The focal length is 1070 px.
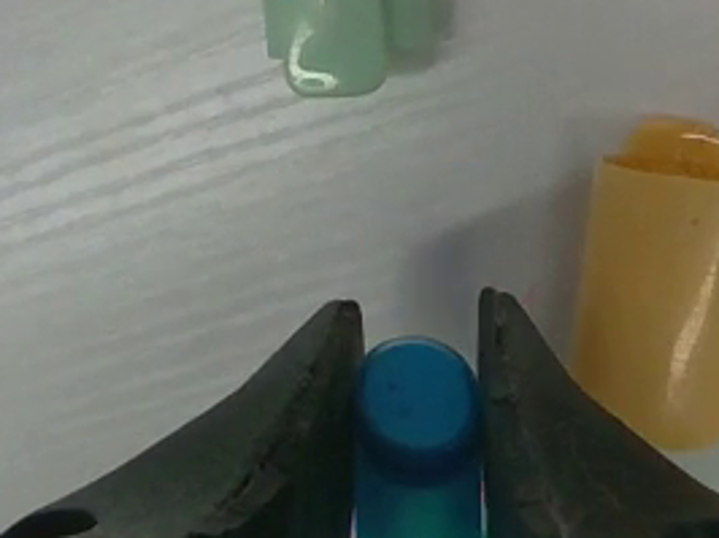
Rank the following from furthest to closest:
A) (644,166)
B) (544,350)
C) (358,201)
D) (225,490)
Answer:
(358,201) > (644,166) > (544,350) > (225,490)

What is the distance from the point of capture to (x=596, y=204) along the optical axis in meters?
0.148

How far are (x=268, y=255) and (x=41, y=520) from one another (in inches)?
3.64

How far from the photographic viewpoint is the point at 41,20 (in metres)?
0.169

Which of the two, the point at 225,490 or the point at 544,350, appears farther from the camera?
the point at 544,350

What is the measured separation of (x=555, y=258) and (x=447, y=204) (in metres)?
0.018

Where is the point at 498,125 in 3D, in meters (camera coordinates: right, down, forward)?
(0.021, -0.021, 0.158)

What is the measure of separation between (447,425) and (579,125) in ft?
0.173

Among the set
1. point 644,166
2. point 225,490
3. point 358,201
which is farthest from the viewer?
point 358,201

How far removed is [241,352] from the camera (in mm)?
177

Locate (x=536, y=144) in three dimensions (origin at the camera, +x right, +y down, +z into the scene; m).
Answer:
(0.026, -0.019, 0.157)

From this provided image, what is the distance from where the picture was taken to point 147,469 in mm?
91

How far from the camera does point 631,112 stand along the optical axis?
6.03 inches

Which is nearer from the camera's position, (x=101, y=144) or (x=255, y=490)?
(x=255, y=490)

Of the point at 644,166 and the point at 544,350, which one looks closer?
the point at 544,350

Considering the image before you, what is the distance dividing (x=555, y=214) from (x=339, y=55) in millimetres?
41

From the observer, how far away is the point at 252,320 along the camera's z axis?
0.175 m

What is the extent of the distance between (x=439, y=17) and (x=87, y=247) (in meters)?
0.069

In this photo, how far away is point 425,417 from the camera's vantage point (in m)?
0.129

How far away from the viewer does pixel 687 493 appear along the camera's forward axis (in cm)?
8.1

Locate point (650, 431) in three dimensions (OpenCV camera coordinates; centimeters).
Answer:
(4.1, 2.3, 14.9)

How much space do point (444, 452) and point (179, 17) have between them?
80 millimetres

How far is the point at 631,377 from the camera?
0.148 meters
